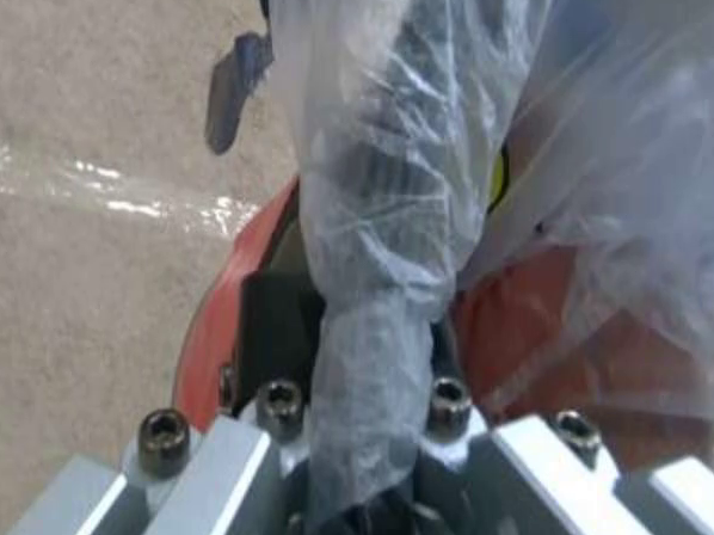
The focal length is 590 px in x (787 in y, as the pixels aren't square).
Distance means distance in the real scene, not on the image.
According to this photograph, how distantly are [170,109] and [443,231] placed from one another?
619 mm

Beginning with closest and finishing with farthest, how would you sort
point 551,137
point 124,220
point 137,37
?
1. point 551,137
2. point 124,220
3. point 137,37

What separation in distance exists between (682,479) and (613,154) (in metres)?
0.116

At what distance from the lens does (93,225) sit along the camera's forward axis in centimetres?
55.4

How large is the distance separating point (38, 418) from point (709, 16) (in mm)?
489

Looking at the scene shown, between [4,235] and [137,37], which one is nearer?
[4,235]

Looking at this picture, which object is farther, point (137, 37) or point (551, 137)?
point (137, 37)

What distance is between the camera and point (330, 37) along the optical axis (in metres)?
0.100

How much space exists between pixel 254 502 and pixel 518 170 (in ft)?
0.427

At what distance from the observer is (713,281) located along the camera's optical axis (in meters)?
0.205

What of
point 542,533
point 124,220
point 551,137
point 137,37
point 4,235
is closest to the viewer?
point 542,533

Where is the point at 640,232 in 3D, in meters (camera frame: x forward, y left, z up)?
(0.199, -0.089, 0.008)

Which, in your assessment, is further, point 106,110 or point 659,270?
point 106,110

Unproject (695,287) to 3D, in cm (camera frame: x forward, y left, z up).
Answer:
(20.6, -10.9, -0.5)

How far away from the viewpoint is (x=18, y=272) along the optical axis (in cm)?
49.7

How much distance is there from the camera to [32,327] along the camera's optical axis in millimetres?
486

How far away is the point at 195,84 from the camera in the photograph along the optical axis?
0.693 m

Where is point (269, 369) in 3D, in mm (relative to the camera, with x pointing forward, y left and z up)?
(110, 17, -15)

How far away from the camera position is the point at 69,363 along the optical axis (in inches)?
19.43

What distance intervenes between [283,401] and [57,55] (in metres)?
0.624

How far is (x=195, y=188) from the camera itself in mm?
637

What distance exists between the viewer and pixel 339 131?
3.85 inches
